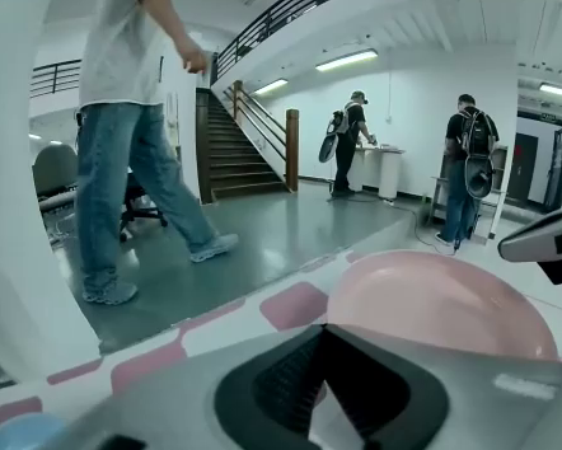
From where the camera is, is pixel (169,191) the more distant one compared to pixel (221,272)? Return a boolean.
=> False
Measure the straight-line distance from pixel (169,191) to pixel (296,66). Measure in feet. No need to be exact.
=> 14
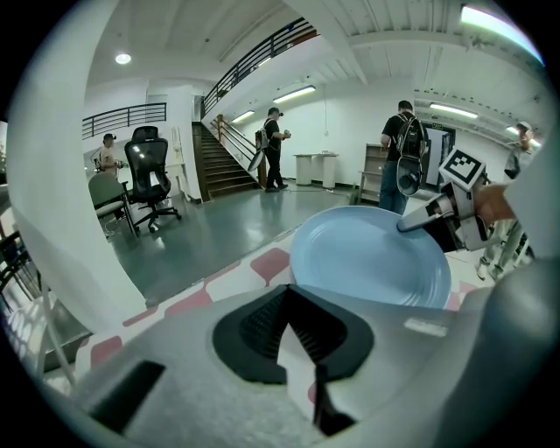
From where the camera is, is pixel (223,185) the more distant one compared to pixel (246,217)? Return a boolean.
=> True
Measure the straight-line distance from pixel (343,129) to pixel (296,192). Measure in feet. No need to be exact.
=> 6
